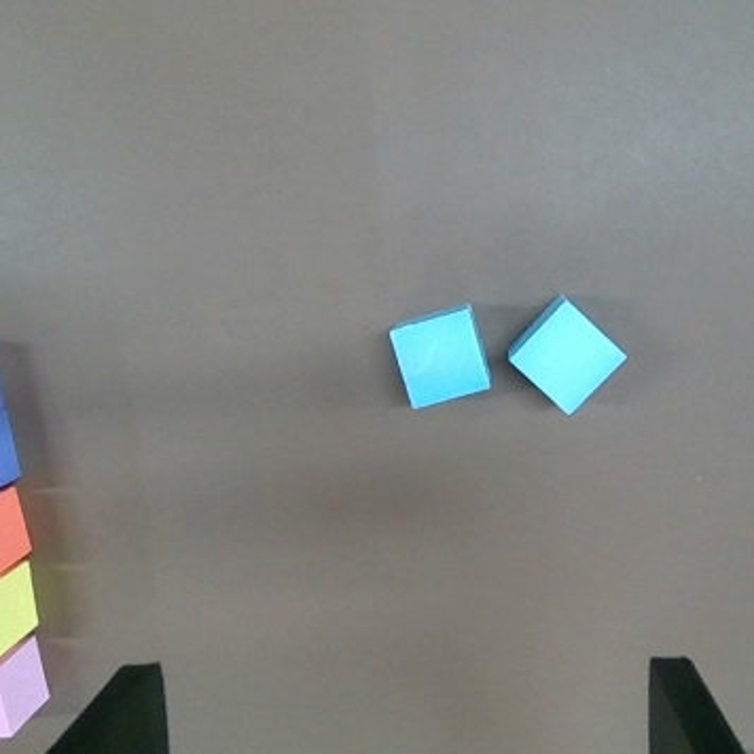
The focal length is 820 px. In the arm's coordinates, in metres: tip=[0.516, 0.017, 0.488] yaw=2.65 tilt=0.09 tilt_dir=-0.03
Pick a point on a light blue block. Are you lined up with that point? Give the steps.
Light blue block: pixel (564, 352)
Going straight down, the gripper lands at: (494, 354)
Error right in the picture: about 0.052 m
Error up in the picture: about 0.007 m
Picture right, in the arm's axes = (cos(yaw), sin(yaw)) = (cos(2.65), sin(2.65)) = (-0.882, 0.472)
Picture up, in the arm's axes = (-sin(yaw), cos(yaw)) = (-0.472, -0.882)
Move = error right * picture right + error up * picture up = 0.052 * (-0.882, 0.472) + 0.007 * (-0.472, -0.882) = (-0.049, 0.018) m
Target = tip + move = (0.516, 0.017) + (-0.049, 0.018) = (0.467, 0.035) m
Length of the move = sqrt((-0.049)^2 + 0.018^2) = 0.052 m
Lined up (within 0.02 m)? 0.052 >= 0.02, so no
